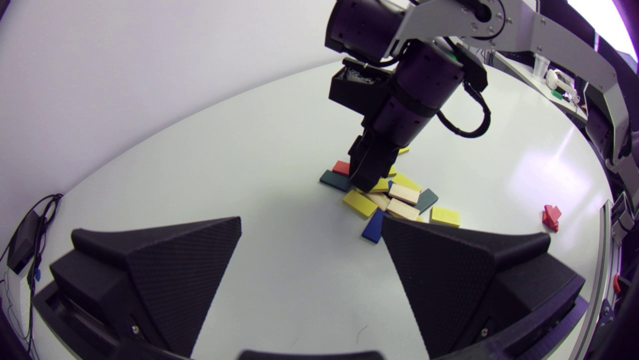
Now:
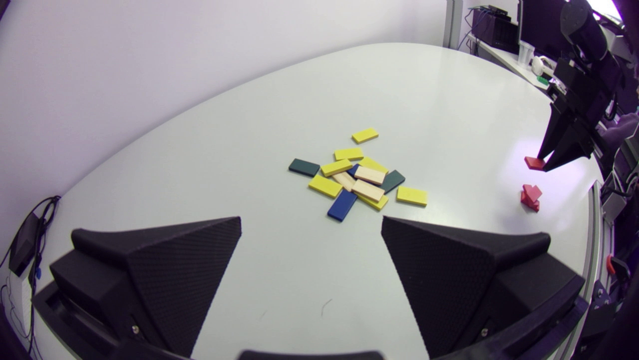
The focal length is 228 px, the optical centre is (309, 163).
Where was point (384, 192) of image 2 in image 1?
[419, 212]
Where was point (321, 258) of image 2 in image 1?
[356, 283]
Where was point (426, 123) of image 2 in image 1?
[453, 138]
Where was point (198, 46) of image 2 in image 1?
[215, 43]
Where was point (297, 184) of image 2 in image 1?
[328, 198]
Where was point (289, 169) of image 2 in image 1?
[320, 181]
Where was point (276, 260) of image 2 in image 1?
[308, 285]
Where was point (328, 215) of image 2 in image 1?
[363, 236]
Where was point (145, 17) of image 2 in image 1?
[159, 9]
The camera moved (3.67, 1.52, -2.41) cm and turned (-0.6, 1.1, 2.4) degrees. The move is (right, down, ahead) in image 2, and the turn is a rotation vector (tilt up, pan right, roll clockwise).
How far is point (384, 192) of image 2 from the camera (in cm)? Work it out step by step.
Match in image 1: (419, 212)
Lens distortion: too large to triangulate
Estimated depth ≈ 27.9 cm
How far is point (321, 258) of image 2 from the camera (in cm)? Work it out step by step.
Match in image 1: (356, 283)
Lens distortion: too large to triangulate
Estimated depth ≈ 23.5 cm
